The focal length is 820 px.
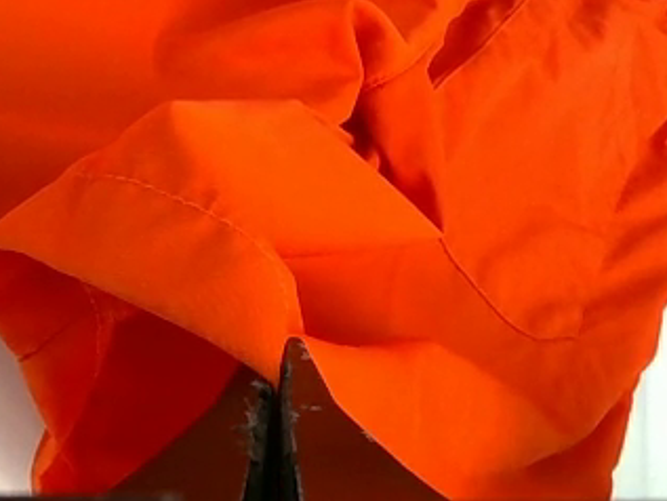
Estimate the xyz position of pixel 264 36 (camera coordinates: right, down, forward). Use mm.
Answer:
(-23, -70, 269)

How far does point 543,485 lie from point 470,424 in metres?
0.069

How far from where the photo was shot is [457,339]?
0.362 metres

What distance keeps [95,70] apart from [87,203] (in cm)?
9.3

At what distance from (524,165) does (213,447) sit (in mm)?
342

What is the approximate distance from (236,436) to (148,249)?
6.0cm

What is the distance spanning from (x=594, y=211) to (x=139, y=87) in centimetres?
28.8

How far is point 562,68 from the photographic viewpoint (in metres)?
0.436

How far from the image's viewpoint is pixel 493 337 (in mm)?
380

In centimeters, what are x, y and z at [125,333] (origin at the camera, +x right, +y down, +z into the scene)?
(-4.6, 1.8, 17.7)

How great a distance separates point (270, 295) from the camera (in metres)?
0.143

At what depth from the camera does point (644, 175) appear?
0.501 m

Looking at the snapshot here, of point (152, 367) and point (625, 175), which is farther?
point (625, 175)

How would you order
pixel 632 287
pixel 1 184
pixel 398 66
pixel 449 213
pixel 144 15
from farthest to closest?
pixel 632 287
pixel 449 213
pixel 398 66
pixel 144 15
pixel 1 184

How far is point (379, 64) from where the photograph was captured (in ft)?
0.965

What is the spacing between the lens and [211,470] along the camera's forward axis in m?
0.087

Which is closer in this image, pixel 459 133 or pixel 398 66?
pixel 398 66

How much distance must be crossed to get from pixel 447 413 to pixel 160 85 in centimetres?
18.6

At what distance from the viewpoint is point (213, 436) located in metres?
0.097

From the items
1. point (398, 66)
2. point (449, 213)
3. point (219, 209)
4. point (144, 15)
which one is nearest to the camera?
point (219, 209)

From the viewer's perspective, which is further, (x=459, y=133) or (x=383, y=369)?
(x=459, y=133)

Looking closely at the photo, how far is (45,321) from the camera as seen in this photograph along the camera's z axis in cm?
18.2

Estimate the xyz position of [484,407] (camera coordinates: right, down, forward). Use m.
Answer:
(0.067, 0.069, 0.369)
